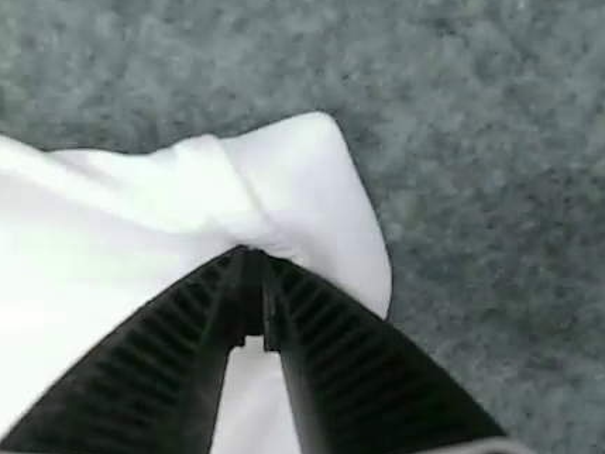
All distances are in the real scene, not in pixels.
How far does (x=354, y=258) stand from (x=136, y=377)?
43mm

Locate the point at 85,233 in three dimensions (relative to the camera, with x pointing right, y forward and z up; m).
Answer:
(-0.038, 0.114, -0.001)

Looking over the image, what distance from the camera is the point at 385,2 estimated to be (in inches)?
3.89

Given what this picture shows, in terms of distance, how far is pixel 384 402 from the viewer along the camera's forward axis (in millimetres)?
92

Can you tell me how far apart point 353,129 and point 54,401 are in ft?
0.20

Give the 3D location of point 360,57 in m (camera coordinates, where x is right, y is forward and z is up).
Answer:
(0.009, 0.103, 0.028)

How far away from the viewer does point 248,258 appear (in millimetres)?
116

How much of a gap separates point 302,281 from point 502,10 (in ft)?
0.18

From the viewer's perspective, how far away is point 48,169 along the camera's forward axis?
10.9 centimetres

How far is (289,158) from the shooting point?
108mm

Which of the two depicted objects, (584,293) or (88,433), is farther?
(584,293)

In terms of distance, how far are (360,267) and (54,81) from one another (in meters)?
0.06

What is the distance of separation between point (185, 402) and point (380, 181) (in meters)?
0.05

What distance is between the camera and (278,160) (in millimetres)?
108

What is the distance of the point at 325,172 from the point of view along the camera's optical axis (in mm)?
110

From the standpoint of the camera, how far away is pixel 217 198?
110mm

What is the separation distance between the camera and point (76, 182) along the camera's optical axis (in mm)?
110

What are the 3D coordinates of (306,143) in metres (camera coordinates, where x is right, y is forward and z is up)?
(0.001, 0.108, 0.014)

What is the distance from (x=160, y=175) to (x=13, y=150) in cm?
2.5
